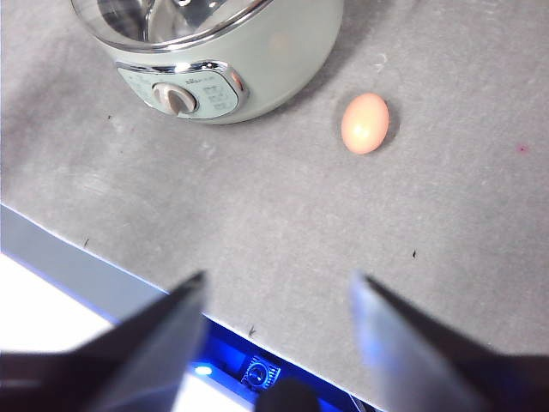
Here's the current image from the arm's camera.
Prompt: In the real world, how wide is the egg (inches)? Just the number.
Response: 1.8

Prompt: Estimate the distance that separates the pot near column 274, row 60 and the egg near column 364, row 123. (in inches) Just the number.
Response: 3.8

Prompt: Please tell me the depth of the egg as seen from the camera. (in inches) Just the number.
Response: 13.8

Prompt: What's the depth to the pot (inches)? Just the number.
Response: 13.4

